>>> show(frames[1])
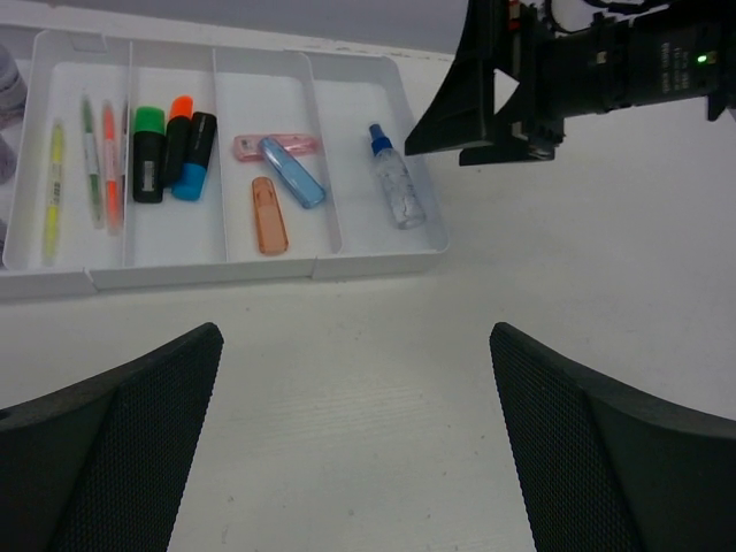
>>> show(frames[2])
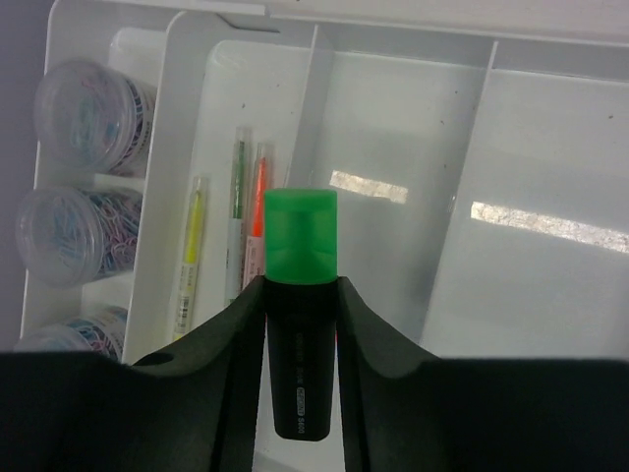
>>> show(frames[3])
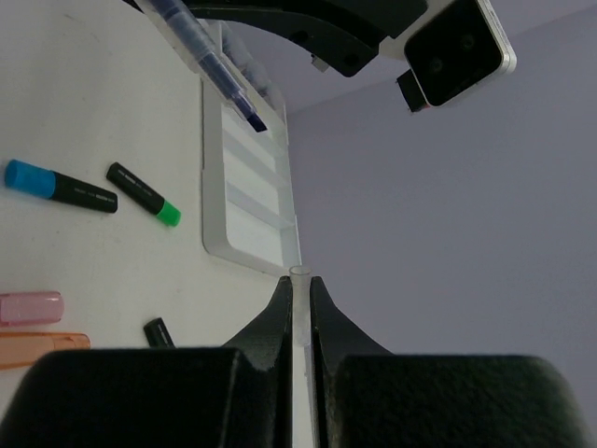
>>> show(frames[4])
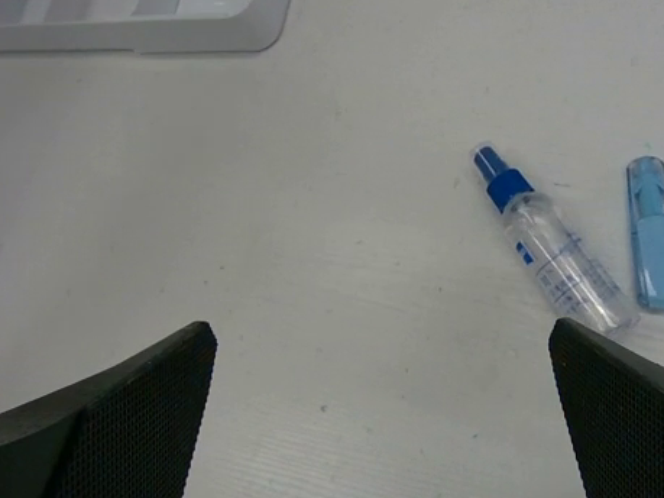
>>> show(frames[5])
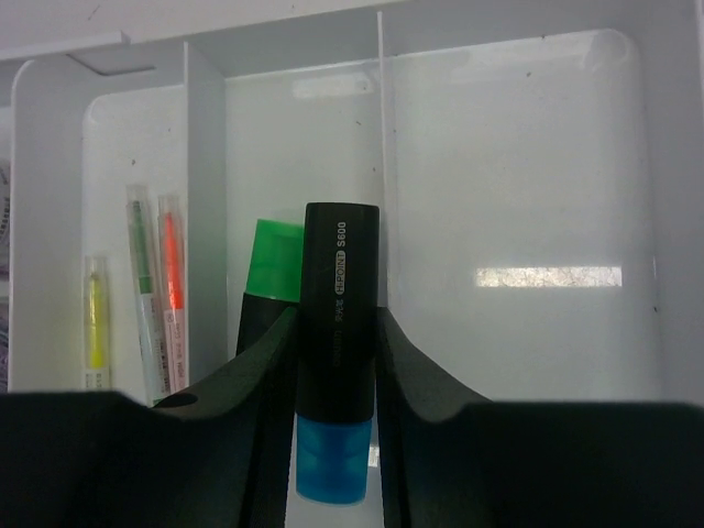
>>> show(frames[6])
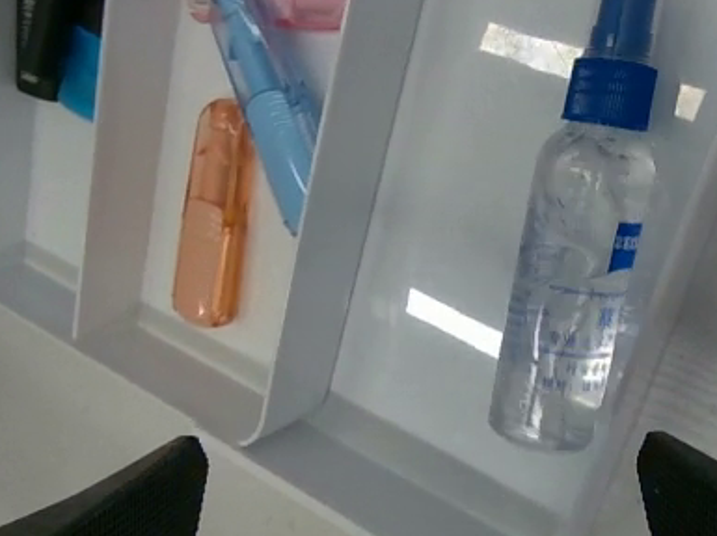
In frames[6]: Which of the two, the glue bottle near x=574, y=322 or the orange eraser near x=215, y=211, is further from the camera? The orange eraser.
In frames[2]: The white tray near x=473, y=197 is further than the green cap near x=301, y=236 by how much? 0.065 metres.
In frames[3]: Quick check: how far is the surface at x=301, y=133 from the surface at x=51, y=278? 0.779 metres.
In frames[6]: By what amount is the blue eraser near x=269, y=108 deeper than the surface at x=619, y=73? 0.066 metres.
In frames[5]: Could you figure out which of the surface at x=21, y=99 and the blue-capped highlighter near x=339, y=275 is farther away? The surface at x=21, y=99.
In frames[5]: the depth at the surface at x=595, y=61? 0.170 metres.
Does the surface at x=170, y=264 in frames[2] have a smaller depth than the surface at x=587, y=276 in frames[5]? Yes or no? No.
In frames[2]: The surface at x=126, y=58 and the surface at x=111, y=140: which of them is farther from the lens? The surface at x=126, y=58.
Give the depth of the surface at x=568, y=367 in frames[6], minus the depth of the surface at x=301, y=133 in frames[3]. -0.801 metres.
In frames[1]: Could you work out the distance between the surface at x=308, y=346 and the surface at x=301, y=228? 0.120 metres.
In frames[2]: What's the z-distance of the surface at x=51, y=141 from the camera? 0.217 metres.
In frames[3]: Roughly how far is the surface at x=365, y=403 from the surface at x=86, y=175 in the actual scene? 0.425 metres.
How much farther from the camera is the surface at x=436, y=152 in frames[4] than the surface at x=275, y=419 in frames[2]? 0.207 metres.
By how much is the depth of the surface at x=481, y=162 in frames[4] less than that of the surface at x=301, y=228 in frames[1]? 0.118 metres.
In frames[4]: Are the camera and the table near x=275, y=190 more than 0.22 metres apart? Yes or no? Yes.
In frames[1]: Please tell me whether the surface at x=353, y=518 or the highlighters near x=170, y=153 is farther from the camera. The highlighters near x=170, y=153.
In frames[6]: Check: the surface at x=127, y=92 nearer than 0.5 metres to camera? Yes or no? Yes.
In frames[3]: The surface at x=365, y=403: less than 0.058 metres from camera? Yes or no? Yes.
